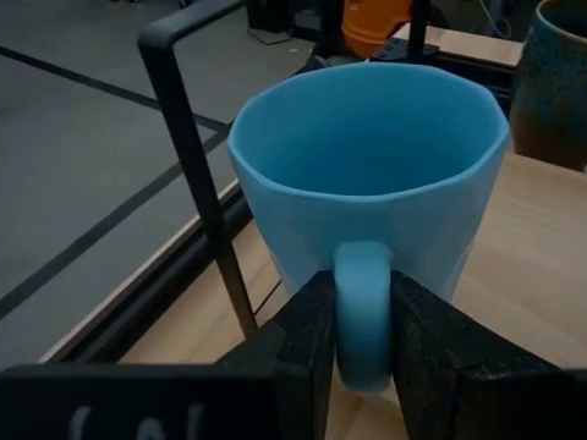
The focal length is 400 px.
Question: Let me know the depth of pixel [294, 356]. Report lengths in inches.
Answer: 2.4 in

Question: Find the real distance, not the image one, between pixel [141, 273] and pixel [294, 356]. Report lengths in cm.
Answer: 20.9 cm

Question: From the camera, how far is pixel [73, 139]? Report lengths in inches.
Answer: 77.7 in

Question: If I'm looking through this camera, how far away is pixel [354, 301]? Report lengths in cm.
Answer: 9.5 cm

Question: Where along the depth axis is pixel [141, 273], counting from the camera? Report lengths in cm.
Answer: 25.0 cm

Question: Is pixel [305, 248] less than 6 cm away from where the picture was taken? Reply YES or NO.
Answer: NO

